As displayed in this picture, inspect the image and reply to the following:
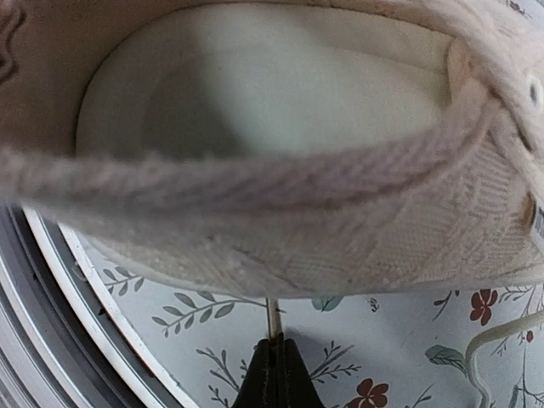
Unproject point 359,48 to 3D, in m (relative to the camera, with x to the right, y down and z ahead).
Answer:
(0.021, -0.037, 0.061)

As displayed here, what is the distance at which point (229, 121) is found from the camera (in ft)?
0.205

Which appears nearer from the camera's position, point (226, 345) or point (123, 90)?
point (123, 90)

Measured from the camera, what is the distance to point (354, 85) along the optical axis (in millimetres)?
62

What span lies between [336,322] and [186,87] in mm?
88

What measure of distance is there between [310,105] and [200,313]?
0.077m

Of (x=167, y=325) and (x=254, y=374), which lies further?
(x=167, y=325)

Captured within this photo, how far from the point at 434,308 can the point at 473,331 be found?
0.028 m

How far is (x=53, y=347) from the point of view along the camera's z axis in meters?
0.092

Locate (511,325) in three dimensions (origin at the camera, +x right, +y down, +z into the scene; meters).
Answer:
(0.114, 0.059, 0.098)

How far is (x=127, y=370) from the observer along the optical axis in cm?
9.8

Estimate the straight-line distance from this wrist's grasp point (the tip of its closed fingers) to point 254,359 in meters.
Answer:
0.018

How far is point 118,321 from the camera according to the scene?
0.098 m

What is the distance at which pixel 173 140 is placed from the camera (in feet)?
0.205

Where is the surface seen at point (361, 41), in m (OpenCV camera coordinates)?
(0.021, -0.039, 0.060)

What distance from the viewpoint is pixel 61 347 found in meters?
0.094

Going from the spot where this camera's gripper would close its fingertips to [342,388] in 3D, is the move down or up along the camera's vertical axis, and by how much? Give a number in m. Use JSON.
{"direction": "down", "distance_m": 0.020}

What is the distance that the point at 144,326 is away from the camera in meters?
0.094

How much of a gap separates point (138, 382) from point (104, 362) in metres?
0.018

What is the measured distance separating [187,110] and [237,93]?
0.039ft

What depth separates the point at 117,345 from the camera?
99 millimetres

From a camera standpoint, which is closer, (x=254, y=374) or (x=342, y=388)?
(x=254, y=374)

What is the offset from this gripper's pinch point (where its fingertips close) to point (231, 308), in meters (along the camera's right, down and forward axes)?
(-0.016, -0.016, 0.002)

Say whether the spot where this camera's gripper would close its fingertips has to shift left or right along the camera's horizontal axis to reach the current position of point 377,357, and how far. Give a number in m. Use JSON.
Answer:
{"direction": "right", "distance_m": 0.039}

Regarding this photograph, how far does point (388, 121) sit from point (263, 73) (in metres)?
0.031
